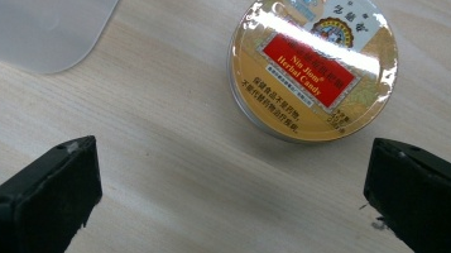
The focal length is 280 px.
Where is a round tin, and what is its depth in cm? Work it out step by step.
Pixel: (313, 56)
Edge pixels: (229, 60), (397, 60)
Apparent span = 397 - 229 = 168 px
Physical span ~ 7.1 cm
Depth = focal length * physical span / apparent span = 280 * 7.1 / 168 = 11.8 cm
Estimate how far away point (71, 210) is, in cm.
7.2
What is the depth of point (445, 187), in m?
0.062
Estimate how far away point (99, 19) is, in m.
0.142
